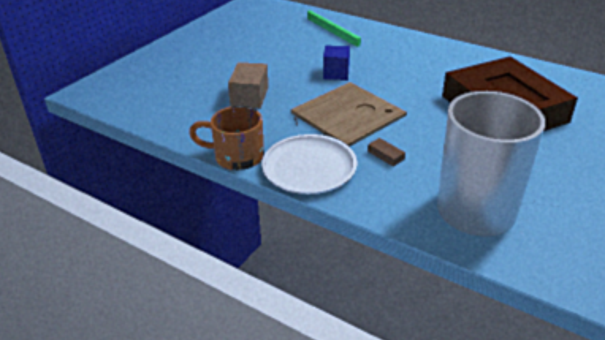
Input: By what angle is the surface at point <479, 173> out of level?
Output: 89°
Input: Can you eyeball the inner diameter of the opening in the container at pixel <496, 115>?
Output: 10.1 centimetres
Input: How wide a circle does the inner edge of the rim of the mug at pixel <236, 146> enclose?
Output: 6.6 centimetres
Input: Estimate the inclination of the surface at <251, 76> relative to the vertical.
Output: 88°
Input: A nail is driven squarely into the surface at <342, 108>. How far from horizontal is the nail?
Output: 90°
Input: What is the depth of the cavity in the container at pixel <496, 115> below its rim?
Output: 13.9 centimetres
